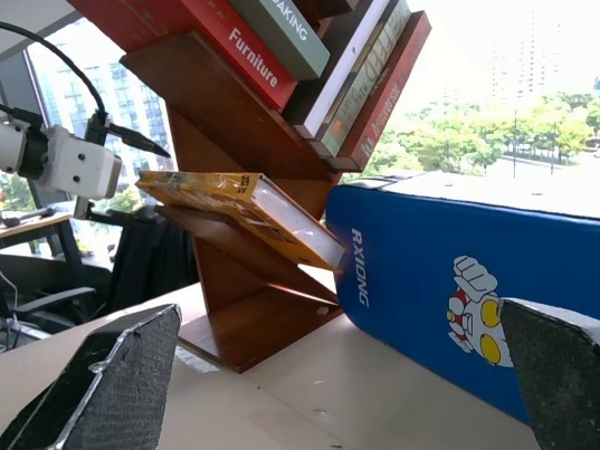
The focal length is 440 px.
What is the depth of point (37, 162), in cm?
42.4
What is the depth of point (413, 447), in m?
0.344
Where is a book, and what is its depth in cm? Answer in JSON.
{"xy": [243, 195], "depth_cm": 36.8}
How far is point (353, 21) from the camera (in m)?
0.473
